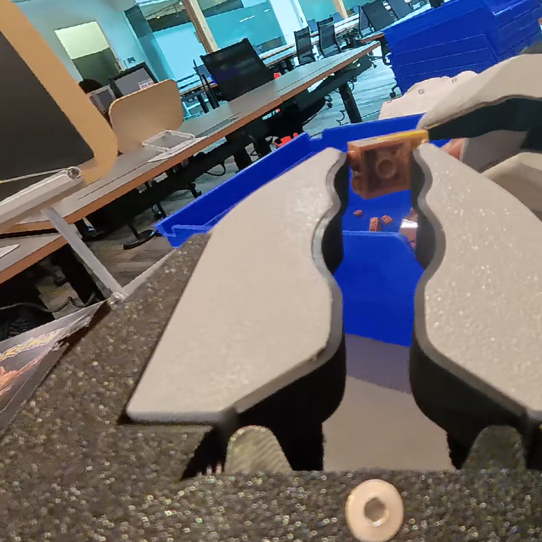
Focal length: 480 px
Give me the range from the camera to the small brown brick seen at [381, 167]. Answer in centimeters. 13.5
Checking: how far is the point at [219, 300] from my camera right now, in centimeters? 8.6
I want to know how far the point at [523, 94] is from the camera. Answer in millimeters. 138
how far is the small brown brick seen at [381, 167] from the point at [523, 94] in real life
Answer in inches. 2.3
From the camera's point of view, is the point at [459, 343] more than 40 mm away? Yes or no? yes
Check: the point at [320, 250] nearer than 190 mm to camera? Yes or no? yes
